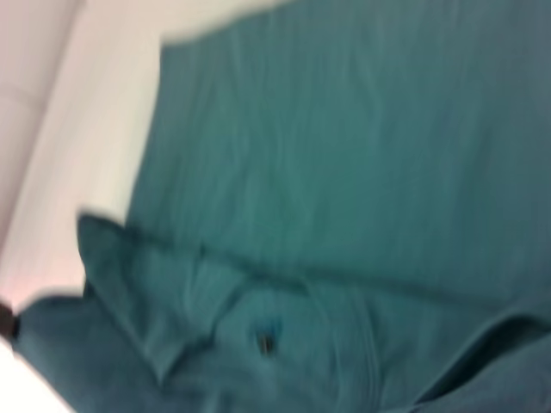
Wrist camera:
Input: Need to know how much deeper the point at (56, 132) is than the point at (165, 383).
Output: It's 39.7 centimetres deeper.
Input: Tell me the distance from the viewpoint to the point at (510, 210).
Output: Its depth is about 30.4 centimetres.
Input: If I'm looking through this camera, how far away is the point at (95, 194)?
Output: Maybe 67.8 centimetres.
